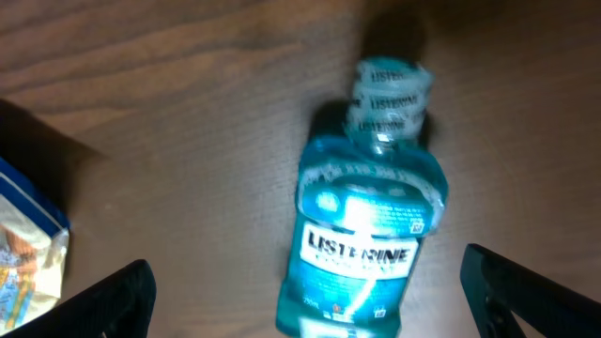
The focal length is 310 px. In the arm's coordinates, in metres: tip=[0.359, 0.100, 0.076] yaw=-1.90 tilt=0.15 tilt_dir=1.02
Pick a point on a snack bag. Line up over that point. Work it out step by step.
Snack bag: at (34, 224)
Where the gripper would land: (313, 202)
Error right in the picture ≈ -0.148 m
Error up in the picture ≈ -0.023 m
Picture right, in the arm's axes = (cos(yaw), sin(yaw)) = (cos(-1.90), sin(-1.90)) = (-0.323, -0.946)
Picture up, in the arm's axes = (-sin(yaw), cos(yaw)) = (0.946, -0.323)
Move = error right × picture right + error up × picture up = -0.148 × (-0.323, -0.946) + (-0.023) × (0.946, -0.323) = (0.026, 0.147) m
Goal = tip + move = (0.359, 0.100) + (0.026, 0.147) = (0.385, 0.247) m
Distance to move = √(0.026² + 0.147²) = 0.149 m
Already lined up (within 0.02 m)? 0.149 ≥ 0.02, so no
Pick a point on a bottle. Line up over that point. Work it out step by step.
Bottle: at (372, 188)
Where the gripper would land: (313, 202)
Error right in the picture ≈ 0.025 m
Error up in the picture ≈ 0.010 m
Picture right, in the arm's axes = (cos(yaw), sin(yaw)) = (cos(-1.90), sin(-1.90)) = (-0.323, -0.946)
Picture up, in the arm's axes = (-sin(yaw), cos(yaw)) = (0.946, -0.323)
Move = error right × picture right + error up × picture up = 0.025 × (-0.323, -0.946) + 0.010 × (0.946, -0.323) = (0.001, -0.027) m
Goal = tip + move = (0.359, 0.100) + (0.001, -0.027) = (0.360, 0.073) m
Distance to move = √(0.001² + (-0.027)²) = 0.027 m
Already lined up (within 0.02 m)? 0.027 ≥ 0.02, so no
